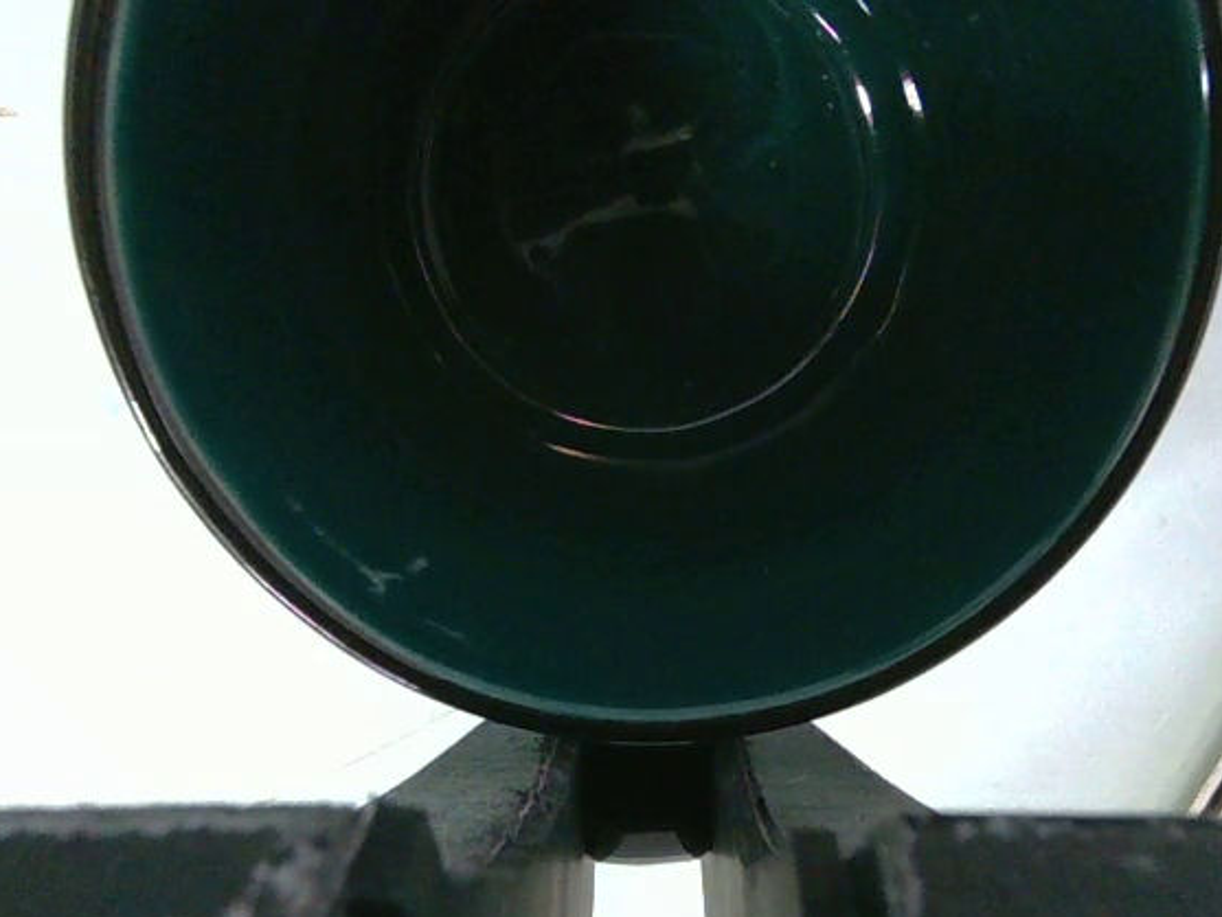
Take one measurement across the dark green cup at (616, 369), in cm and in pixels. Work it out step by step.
True size ≈ 10.0 cm
Edges: (117, 369), (1185, 369)
Apparent size = 1185 - 117 = 1068 px
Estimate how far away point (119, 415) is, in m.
0.169
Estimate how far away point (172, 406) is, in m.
0.084
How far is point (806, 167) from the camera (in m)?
0.146
